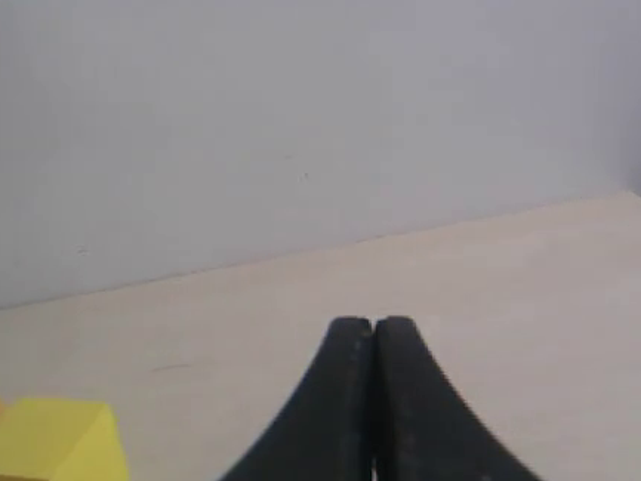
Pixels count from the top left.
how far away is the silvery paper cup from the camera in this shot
I can't see the silvery paper cup here.
